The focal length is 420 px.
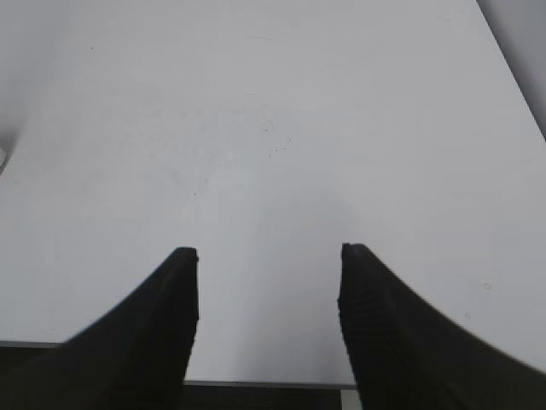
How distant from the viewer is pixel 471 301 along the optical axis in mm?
361

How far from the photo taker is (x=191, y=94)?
0.504 meters

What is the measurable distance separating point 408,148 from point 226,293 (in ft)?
0.832

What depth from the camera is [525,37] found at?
1.881 feet

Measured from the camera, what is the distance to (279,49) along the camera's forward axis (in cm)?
56.1

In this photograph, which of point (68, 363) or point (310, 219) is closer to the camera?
point (68, 363)

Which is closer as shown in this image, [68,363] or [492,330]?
[68,363]

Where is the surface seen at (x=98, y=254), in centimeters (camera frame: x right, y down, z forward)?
(-15.8, 5.9, 37.8)

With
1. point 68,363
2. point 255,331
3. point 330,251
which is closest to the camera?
point 68,363

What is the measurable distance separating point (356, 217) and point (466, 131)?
0.599ft

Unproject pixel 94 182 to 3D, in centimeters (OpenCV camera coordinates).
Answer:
(-18.2, -0.7, 42.4)

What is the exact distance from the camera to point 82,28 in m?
0.574

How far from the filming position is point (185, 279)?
4.05 inches

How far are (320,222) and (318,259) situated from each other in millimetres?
39

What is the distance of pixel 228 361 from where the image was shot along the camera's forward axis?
1.073 feet

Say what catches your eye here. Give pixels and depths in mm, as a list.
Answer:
- table (274, 128): 475 mm

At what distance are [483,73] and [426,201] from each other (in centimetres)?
23.2

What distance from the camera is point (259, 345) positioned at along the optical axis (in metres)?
0.335
